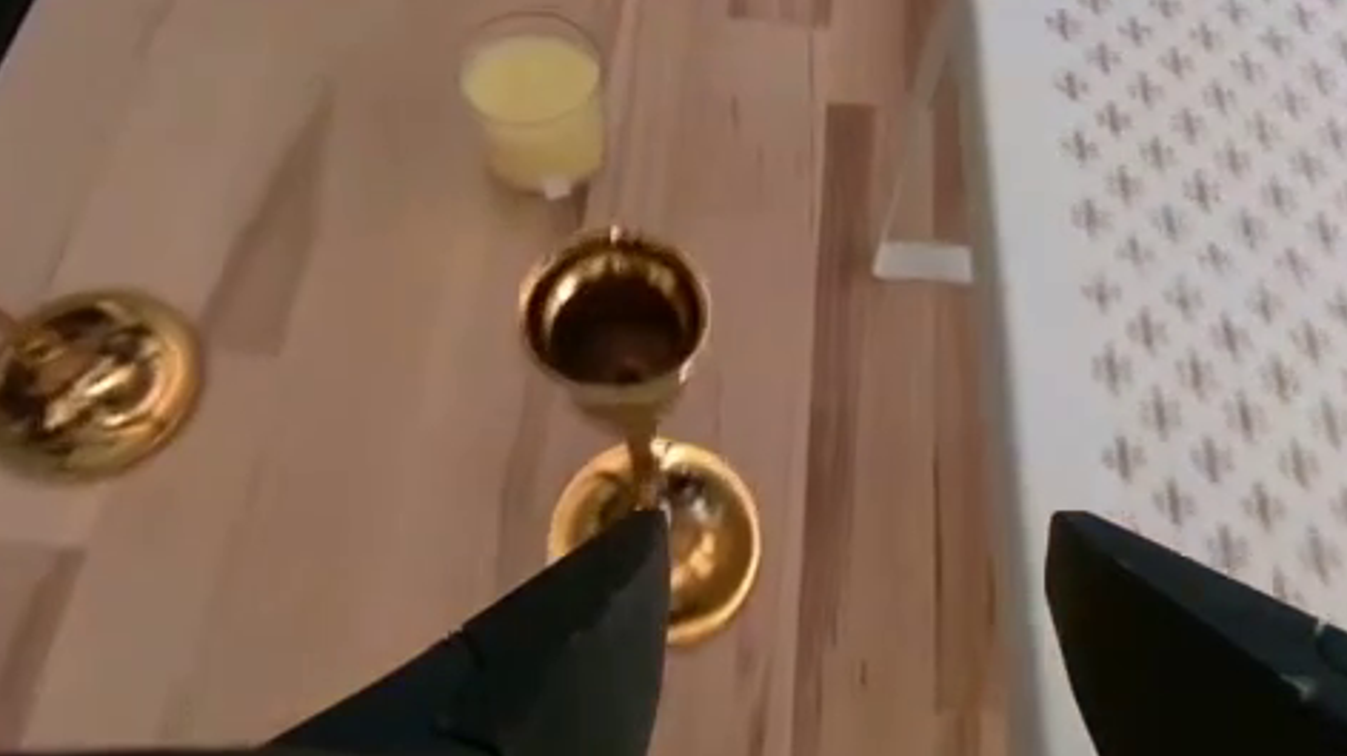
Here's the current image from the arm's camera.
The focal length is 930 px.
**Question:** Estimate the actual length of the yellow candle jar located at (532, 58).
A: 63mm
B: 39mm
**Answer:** A

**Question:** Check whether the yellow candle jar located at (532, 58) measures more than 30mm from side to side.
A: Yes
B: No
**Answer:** A

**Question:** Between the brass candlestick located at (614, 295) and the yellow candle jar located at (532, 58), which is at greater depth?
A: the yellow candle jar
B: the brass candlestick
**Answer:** A

